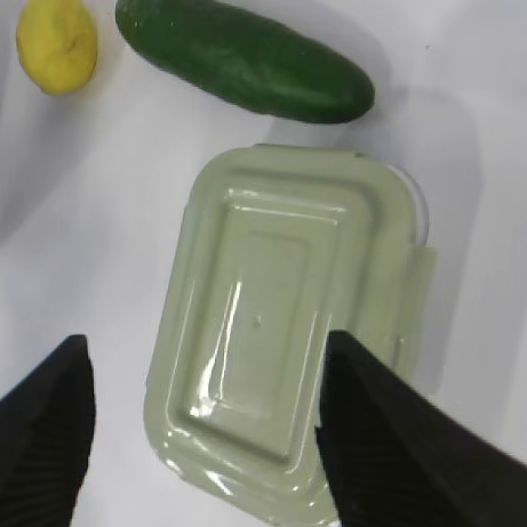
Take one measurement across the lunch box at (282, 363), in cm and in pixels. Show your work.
Physical size ≈ 14.6 cm
Edges: (249, 512), (330, 148)
Size in pixels = √((330 − 249)² + (512 − 148)²) = 373 px
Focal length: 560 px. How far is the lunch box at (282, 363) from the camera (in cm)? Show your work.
Depth = focal length × physical size / size in pixels = 560 × 14.6 / 373 = 21.9 cm
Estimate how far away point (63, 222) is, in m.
0.38
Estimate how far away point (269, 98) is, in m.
0.27
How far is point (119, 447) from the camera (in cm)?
33.1
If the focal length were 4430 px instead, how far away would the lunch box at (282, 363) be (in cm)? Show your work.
Depth = focal length × physical size / size in pixels = 4430 × 14.6 / 373 = 173.4 cm
